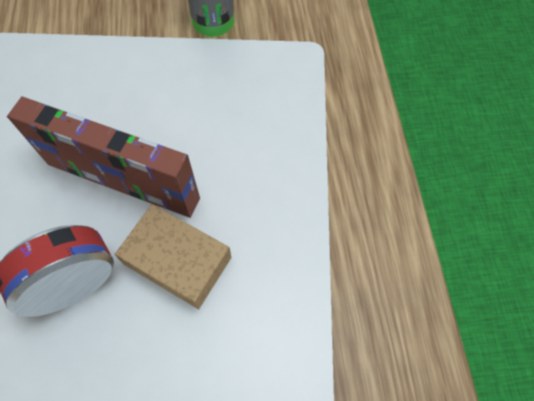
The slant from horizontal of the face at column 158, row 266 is 0°.
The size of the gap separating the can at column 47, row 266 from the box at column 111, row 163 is 5.3 centimeters.
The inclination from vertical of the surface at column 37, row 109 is 90°.
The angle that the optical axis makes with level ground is 66°.
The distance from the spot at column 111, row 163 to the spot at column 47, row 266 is 10.1 centimeters.
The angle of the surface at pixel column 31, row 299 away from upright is 0°.
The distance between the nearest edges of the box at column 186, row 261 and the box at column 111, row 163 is 0.9 centimeters.
